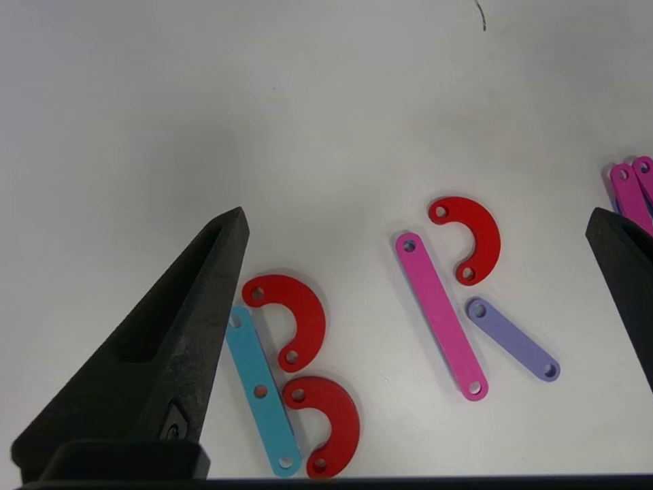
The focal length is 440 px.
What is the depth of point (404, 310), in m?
0.33
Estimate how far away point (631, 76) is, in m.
0.37
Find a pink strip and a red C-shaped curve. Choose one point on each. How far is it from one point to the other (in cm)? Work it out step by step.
Pink strip: pixel (462, 361), depth ≈ 31.7 cm
Red C-shaped curve: pixel (459, 209), depth ≈ 33.6 cm
Offset in the image plane ≈ 11.1 cm
Depth offset = 33.6 - 31.7 = 1.9 cm
Distance = √(offset in the image plane² + depth offset²) = √(11.1² + 1.9²) = 11.3 cm
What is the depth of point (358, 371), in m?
0.32
